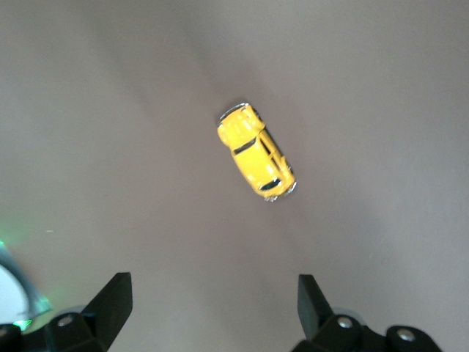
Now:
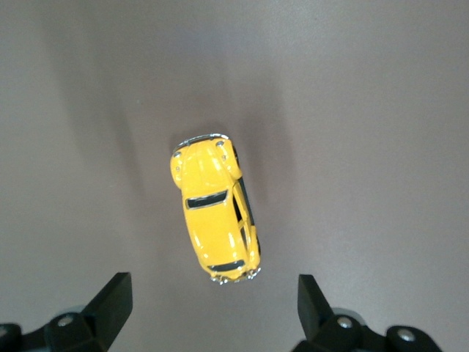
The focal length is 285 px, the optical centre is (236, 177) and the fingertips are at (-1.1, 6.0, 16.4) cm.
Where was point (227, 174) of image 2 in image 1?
[253, 127]
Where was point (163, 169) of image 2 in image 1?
[215, 137]
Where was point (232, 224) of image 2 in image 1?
[264, 157]
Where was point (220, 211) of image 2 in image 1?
[254, 150]
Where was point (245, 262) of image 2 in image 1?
[281, 179]
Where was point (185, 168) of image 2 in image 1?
[227, 131]
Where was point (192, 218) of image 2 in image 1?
[239, 161]
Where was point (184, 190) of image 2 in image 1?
[230, 145]
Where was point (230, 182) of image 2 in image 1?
[256, 131]
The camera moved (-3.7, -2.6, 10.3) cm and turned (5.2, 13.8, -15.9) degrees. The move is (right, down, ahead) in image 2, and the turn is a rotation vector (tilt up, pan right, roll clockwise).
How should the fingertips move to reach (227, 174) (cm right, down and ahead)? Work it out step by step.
Same point in image 1: (253, 127)
Lens distortion: small
Without the rotation = (253, 127) rotated by (-5.2, -13.8, 15.9) degrees = (194, 150)
Parallax in x = 194 - 227 = -33 px
Pixels from centre = 194 - 236 = -42 px
Depth = (focal length * move right - pixels from centre * move ahead) / parallax = (285 * (-3.7) - (-42) * 10.3) / (-33) = (-1054.5 - (-432.6)) / (-33) = -621.9 / (-33) = 18.8 cm
Right of the camera = (x - centre x) * depth / focal length = (227 - 236) * 18.8 / 285 = -0.6 cm
Down from the camera = (y - centre y) * depth / focal length = (174 - 177) * 18.8 / 285 = -0.2 cm
From the fingertips = (right, down, depth) - fingertips = (-0.6, -0.2, 18.8) - (-1.1, 6.0, 16.4) = (0.5, -6.2, 2.4) cm
Between the fingers? no
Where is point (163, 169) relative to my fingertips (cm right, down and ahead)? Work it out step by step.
Same point in image 1: (215, 137)
Lens distortion: small
Without the rotation = (215, 137) rotated by (-5.2, -13.8, 15.9) degrees = (154, 148)
Parallax in y = 148 - 169 = -21 px
Pixels from centre = 148 - 177 = -29 px
Depth = (focal length * move down - pixels from centre * move ahead) / parallax = (285 * (-2.6) - (-29) * 10.3) / (-21) = (-741 - (-298.7)) / (-21) = -442.3 / (-21) = 21.1 cm
Right of the camera = (x - centre x) * depth / focal length = (163 - 236) * 21.1 / 285 = -5.4 cm
Down from the camera = (y - centre y) * depth / focal length = (169 - 177) * 21.1 / 285 = -0.6 cm
From the fingertips = (right, down, depth) - fingertips = (-5.4, -0.6, 21.1) - (-1.1, 6.0, 16.4) = (-4.3, -6.6, 4.7) cm
Between the fingers? no
